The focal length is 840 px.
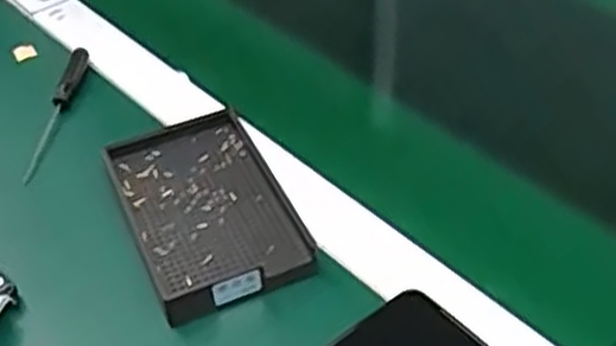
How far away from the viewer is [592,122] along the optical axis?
0.80 meters

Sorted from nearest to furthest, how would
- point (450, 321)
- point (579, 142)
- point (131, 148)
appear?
point (450, 321) < point (131, 148) < point (579, 142)

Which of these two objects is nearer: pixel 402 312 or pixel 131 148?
pixel 402 312

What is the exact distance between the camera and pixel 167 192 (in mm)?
513

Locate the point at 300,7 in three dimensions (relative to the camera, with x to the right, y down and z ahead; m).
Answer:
(-0.015, -0.350, 1.785)

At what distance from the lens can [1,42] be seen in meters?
0.67

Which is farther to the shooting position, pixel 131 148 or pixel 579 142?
pixel 579 142

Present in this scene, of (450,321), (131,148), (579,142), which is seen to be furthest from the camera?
(579,142)

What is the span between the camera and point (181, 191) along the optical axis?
0.51 metres

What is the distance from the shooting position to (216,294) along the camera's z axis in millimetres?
455

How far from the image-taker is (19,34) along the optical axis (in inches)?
26.49

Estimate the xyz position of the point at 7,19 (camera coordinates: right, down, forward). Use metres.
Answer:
(-0.247, -0.126, 0.694)

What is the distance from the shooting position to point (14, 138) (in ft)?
1.85

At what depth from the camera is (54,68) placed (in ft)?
2.06

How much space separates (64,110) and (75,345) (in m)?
0.19

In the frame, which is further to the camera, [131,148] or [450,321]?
[131,148]

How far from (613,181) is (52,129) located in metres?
0.53

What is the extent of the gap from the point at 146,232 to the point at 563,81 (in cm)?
46.7

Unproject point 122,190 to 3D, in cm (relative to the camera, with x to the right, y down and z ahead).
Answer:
(-11.4, 1.1, 51.8)

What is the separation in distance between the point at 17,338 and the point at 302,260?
16.5cm

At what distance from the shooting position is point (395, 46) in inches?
41.75

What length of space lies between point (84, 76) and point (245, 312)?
0.24 m

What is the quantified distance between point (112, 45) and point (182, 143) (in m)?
0.19
